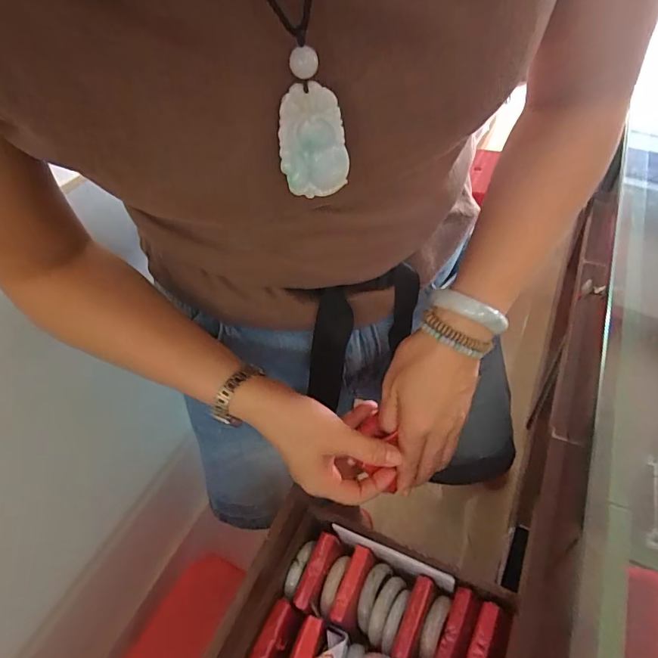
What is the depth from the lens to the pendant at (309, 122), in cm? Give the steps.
Edges: (298, 46), (319, 197)
Physical size across the line of sight ≈ 6.6 cm
Size in pixels = sqrt((319 - 298)^2 + (197 - 46)^2) = 152 px
Focal length ≈ 440 px
Distance = focal length * physical size / size in pixels = 440 * 6.6 / 152 = 19.1 cm
